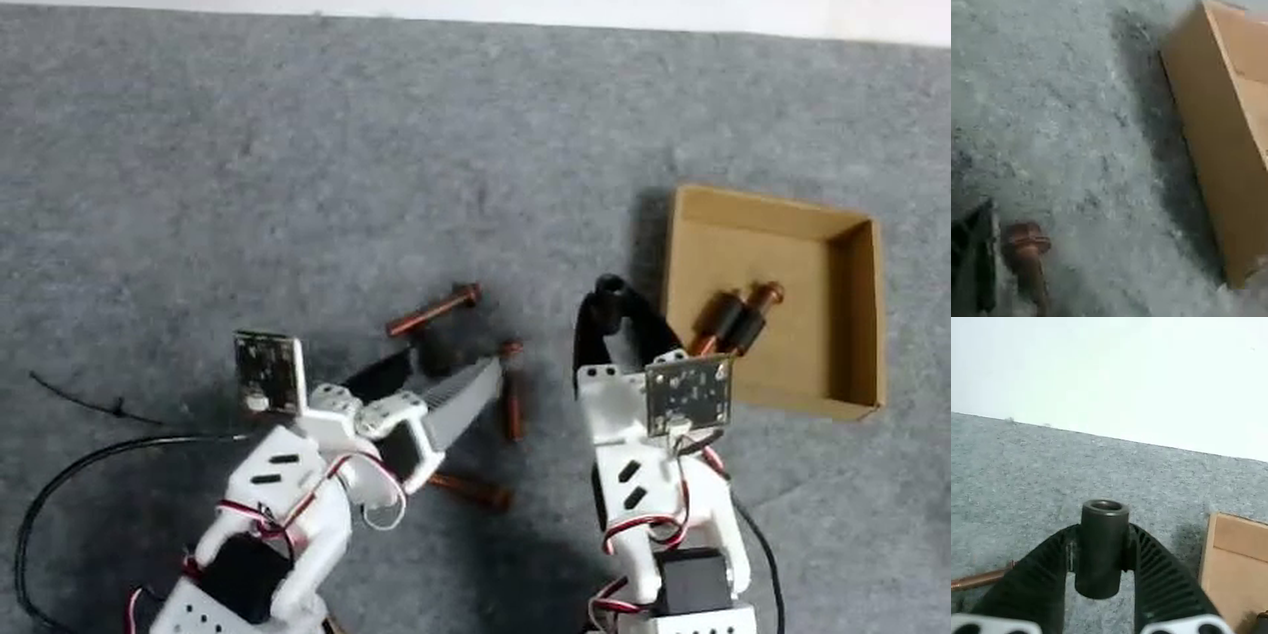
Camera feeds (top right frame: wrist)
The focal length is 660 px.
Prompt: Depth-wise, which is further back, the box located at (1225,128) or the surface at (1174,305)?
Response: box located at (1225,128)

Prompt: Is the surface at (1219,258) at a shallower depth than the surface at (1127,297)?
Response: No.

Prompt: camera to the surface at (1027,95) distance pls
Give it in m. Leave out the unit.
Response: 0.29

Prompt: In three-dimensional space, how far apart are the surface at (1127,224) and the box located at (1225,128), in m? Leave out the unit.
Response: 0.07

